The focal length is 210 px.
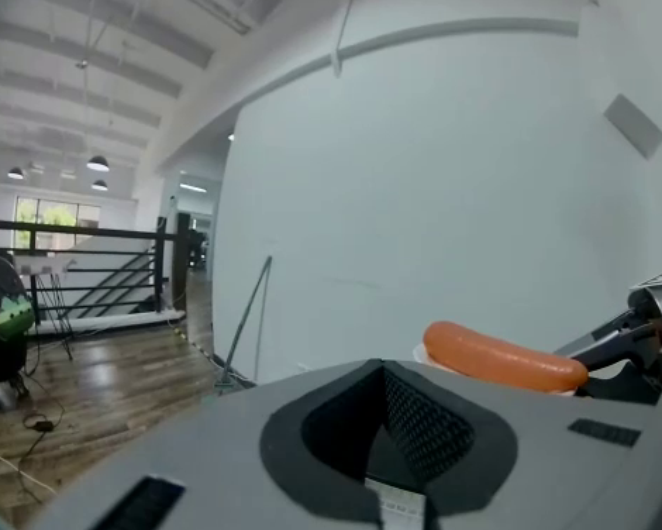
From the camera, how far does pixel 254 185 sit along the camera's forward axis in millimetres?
1300

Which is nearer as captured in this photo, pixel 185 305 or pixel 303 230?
pixel 303 230

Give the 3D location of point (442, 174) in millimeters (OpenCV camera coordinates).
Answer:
(388, -328, 647)

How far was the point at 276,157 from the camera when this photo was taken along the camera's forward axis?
118.2 centimetres

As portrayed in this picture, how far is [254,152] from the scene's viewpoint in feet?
4.356

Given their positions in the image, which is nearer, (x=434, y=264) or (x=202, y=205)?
(x=434, y=264)

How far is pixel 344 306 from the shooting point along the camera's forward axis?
35.21 inches

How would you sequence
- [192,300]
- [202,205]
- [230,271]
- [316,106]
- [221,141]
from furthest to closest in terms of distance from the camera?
[202,205] > [192,300] > [221,141] > [230,271] > [316,106]

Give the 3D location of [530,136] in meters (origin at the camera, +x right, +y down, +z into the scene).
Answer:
(0.656, -0.450, 0.452)

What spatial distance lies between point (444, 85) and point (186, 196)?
5954 mm

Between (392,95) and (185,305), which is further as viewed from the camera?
(185,305)

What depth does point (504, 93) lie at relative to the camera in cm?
48.3

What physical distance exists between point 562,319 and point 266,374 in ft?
4.774

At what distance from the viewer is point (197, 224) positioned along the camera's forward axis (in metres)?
5.334

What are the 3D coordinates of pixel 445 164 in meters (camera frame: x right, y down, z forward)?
(0.398, -0.366, 0.639)

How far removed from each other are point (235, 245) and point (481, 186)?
1.407 metres

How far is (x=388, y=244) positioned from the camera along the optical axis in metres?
0.777

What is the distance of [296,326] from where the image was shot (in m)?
1.065

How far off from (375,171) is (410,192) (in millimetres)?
184

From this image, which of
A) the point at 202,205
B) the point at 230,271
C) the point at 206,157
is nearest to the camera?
the point at 230,271

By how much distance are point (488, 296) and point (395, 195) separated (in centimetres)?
49.8

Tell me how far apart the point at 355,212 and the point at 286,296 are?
0.557 meters

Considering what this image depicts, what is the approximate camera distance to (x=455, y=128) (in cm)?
61.0
